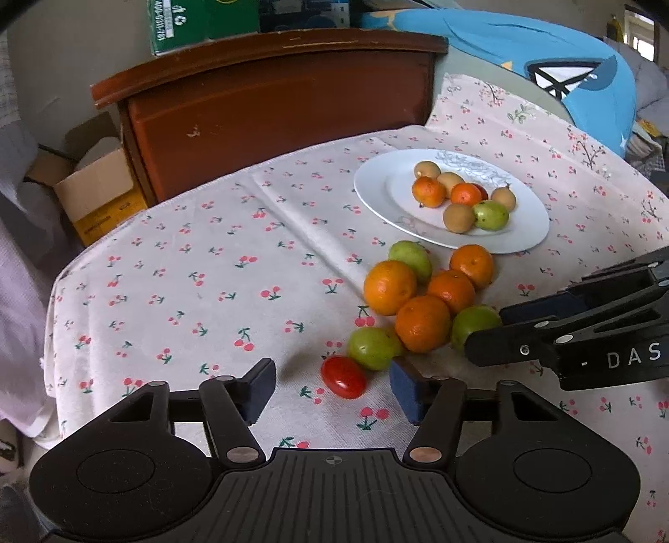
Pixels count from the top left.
How much distance lies between the white plate at x=522, y=242 and the brown wooden cabinet at x=272, y=109, point to point?
(A) 100.2 centimeters
(B) 55.5 centimeters
(C) 30.7 centimeters
(D) 180.9 centimeters
(C) 30.7 centimeters

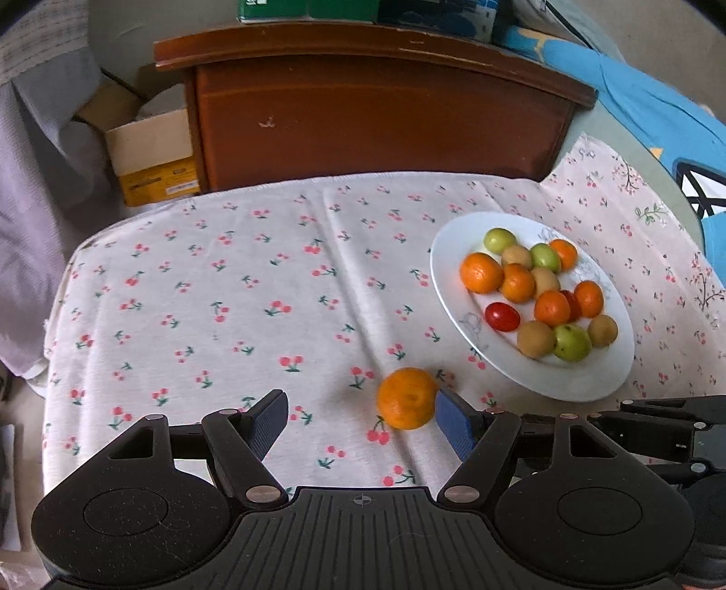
How much distance lies between the cardboard box at x=150, y=154 and the loose orange at x=407, y=398, point to point?
(A) 359.3 centimeters
(B) 87.3 centimeters
(C) 177.2 centimeters
(D) 43.1 centimeters
(D) 43.1 centimeters

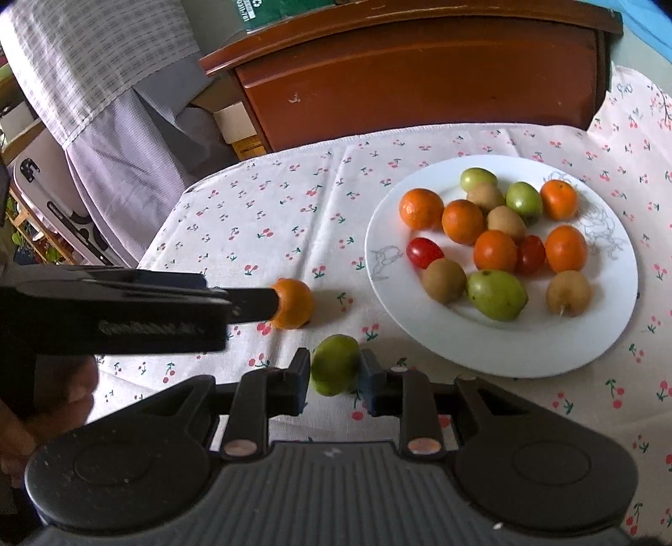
How much distance lies between the loose orange at x=296, y=303 and the white plate at x=496, y=353, point to point?
(A) 8.2 centimeters
(B) 12.3 centimeters
(B) 12.3 centimeters

